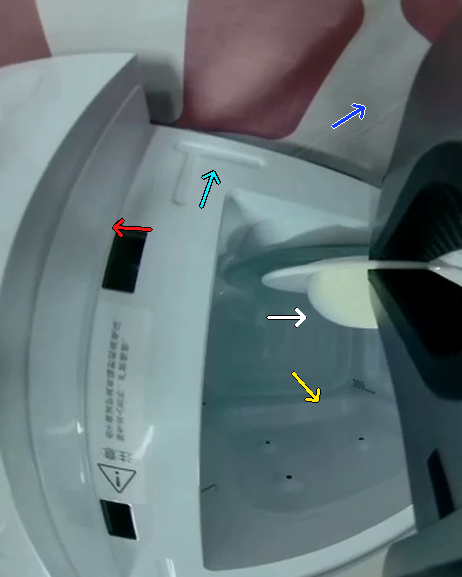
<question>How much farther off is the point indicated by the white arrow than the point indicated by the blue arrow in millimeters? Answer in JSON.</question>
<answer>{"result_mm": 291}</answer>
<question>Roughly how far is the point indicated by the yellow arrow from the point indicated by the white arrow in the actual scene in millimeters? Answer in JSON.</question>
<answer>{"result_mm": 144}</answer>
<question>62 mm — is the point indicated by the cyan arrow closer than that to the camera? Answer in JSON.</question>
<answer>{"result": false}</answer>
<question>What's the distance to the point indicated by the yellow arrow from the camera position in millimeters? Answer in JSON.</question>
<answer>{"result_mm": 302}</answer>
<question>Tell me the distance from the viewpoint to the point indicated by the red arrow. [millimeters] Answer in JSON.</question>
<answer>{"result_mm": 71}</answer>
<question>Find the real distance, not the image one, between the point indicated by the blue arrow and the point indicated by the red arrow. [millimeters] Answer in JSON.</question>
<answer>{"result_mm": 122}</answer>
